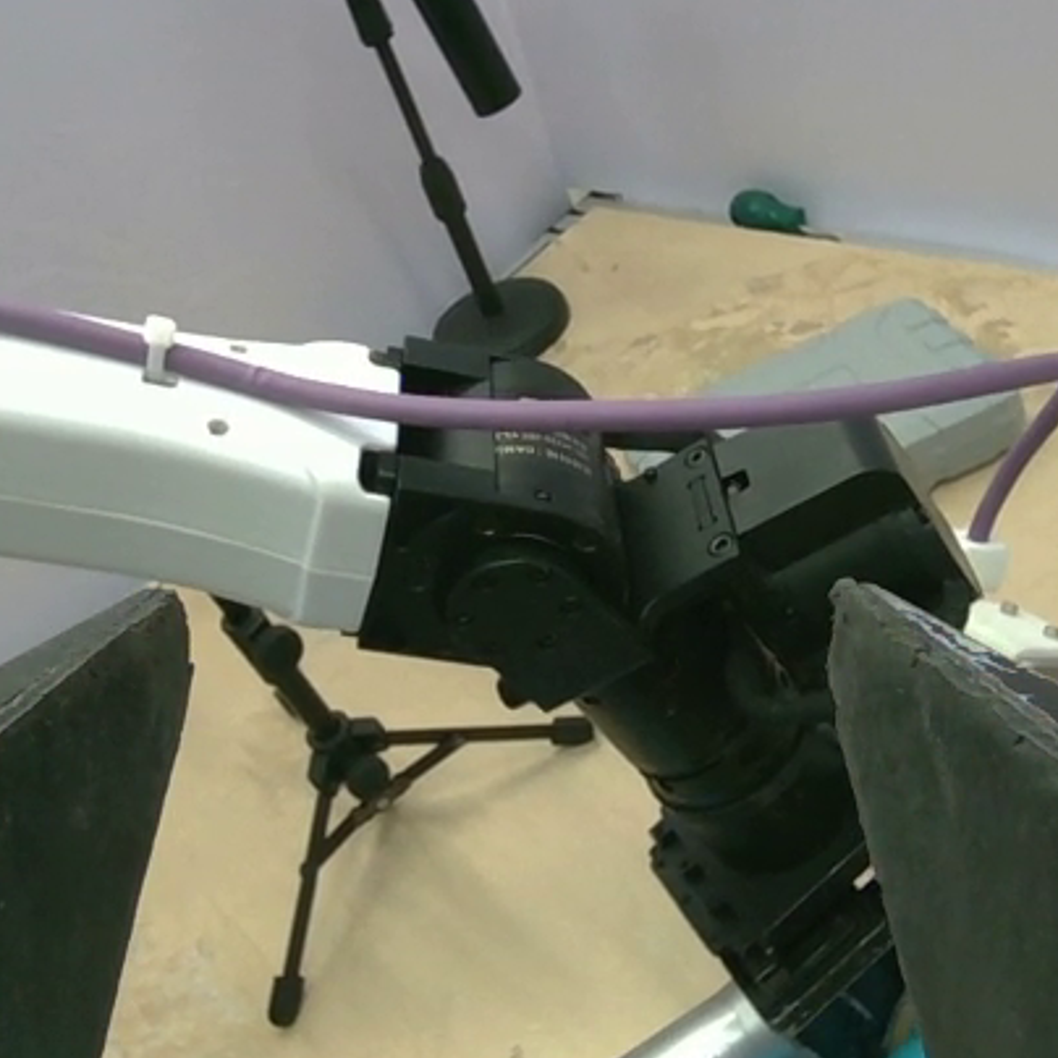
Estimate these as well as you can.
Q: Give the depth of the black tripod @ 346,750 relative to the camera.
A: 54.3 centimeters
